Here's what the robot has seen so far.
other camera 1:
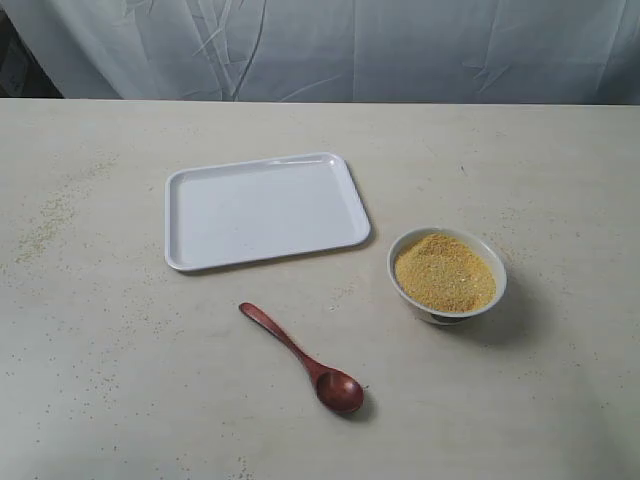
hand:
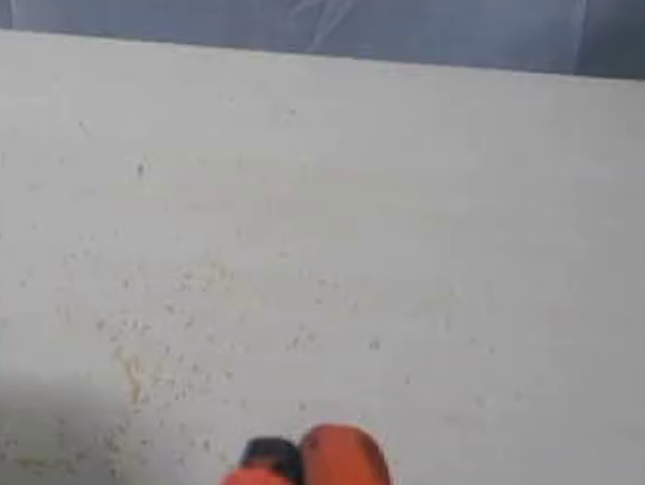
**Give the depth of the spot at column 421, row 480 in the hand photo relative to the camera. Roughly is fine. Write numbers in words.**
Three hundred sixty-one millimetres.

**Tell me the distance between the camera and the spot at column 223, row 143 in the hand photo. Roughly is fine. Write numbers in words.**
Five hundred sixty-three millimetres.

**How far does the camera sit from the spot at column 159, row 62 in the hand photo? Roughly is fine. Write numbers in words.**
Six hundred fifty-one millimetres.

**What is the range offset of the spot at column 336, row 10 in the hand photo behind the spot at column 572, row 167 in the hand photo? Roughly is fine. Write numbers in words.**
Two hundred millimetres.

